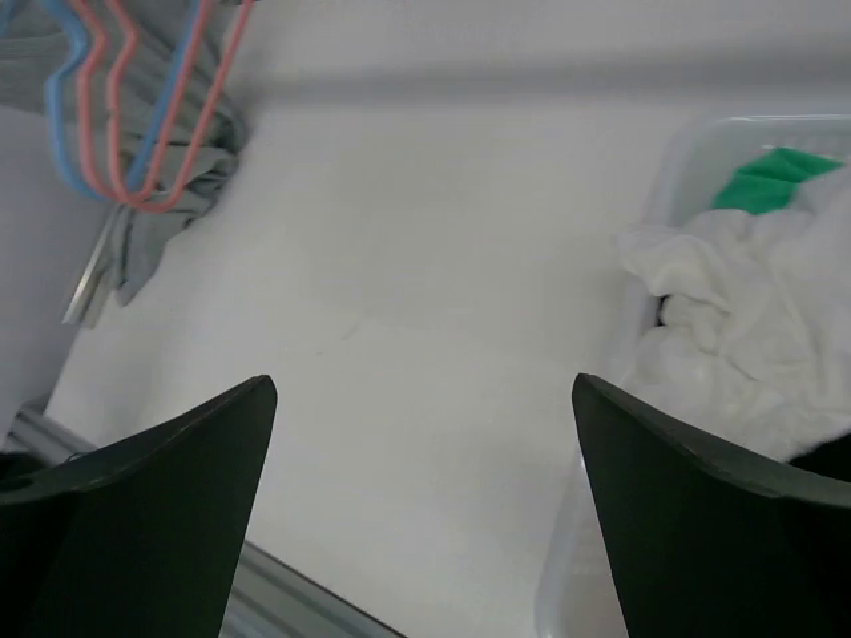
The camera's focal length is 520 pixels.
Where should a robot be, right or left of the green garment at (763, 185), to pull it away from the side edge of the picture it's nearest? Left.
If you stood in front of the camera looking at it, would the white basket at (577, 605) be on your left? Yes.
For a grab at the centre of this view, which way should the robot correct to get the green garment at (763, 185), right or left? Right.
